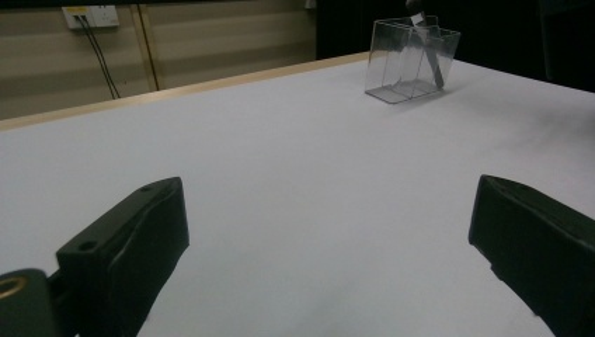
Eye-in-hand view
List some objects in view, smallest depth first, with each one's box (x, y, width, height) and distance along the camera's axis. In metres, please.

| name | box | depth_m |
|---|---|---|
| clear plastic holder | [365, 15, 95, 89] | 0.398 |
| white power outlet | [62, 6, 57, 23] | 1.149 |

